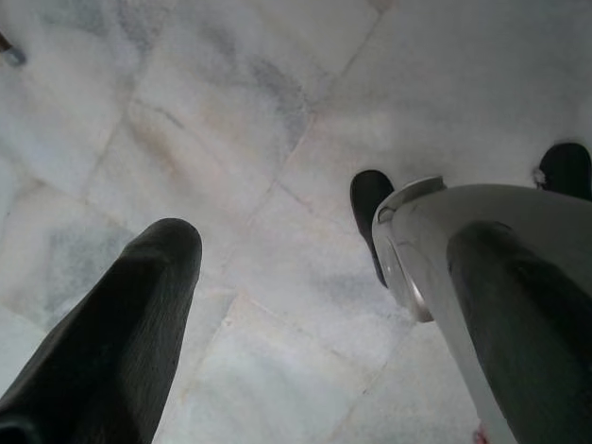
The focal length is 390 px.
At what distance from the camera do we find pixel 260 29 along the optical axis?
55.4 centimetres

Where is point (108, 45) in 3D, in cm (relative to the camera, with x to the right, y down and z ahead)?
(-28.2, -26.5, 57.7)

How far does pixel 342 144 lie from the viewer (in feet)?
1.860

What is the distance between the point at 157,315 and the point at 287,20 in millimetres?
569

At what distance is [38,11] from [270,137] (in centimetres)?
39.8

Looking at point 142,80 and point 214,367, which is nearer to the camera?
point 142,80

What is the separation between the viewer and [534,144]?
540mm

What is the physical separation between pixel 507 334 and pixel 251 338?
58.8 cm

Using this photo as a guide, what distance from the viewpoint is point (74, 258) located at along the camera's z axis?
63.5 centimetres

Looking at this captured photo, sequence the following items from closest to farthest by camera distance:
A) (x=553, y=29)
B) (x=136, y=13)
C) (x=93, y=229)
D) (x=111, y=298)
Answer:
(x=111, y=298) → (x=553, y=29) → (x=136, y=13) → (x=93, y=229)

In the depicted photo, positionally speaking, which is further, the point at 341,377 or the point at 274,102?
the point at 341,377

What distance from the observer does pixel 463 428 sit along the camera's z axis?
612mm

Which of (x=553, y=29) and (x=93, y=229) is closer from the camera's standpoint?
(x=553, y=29)

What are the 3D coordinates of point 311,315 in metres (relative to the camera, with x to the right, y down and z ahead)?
(0.024, 0.149, 0.612)

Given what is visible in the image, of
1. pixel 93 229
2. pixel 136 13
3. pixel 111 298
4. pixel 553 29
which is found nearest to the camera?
pixel 111 298

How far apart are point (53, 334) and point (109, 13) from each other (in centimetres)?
65.1

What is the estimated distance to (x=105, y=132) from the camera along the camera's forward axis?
597 millimetres

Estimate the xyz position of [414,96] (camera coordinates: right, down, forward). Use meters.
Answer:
(0.169, -0.179, 0.547)

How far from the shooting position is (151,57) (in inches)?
22.58

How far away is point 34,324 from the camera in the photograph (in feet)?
2.166

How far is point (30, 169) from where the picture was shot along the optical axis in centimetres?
61.9

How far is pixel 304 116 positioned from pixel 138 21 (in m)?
0.284

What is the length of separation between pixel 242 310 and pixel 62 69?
18.28 inches
